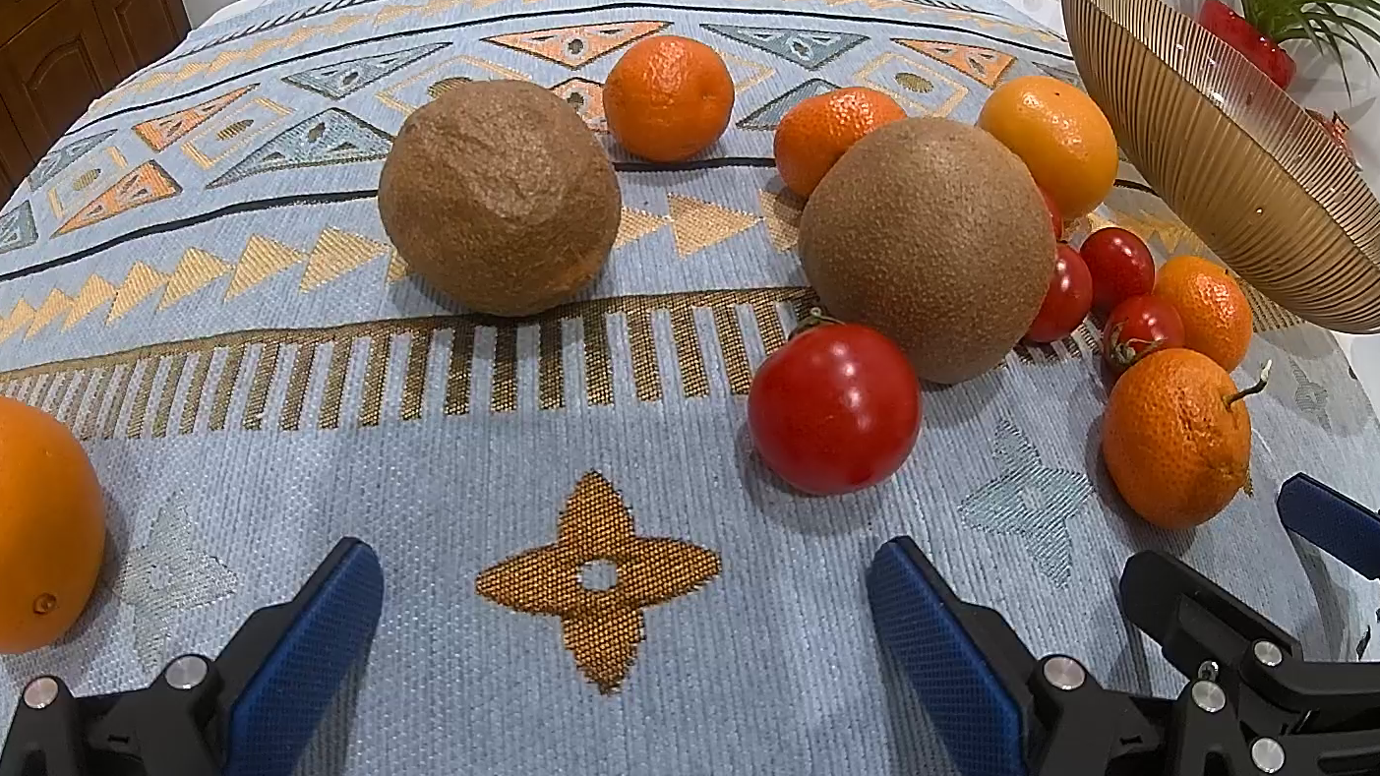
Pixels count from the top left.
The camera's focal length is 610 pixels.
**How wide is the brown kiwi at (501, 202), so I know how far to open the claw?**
5.1 centimeters

